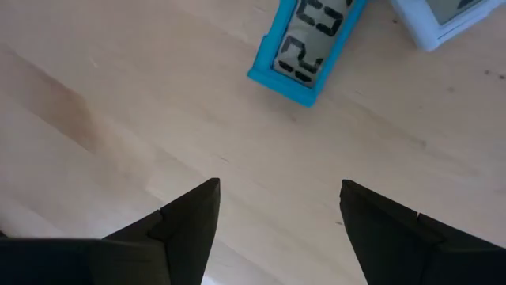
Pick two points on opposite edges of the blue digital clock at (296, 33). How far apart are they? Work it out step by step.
Physical span ≈ 3.2 cm
Edge pixels: (273, 22), (338, 54)
Apparent span = sqrt((338 - 273)^2 + (54 - 22)^2) = 72 px
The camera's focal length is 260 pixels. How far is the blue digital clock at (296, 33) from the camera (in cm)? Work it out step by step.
Depth = focal length * physical span / apparent span = 260 * 3.2 / 72 = 11.6 cm
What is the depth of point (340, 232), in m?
0.157
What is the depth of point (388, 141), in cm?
12.7
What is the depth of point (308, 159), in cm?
14.7
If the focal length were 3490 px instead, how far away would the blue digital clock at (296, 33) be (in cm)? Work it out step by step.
Depth = focal length * physical span / apparent span = 3490 * 3.2 / 72 = 155.1 cm
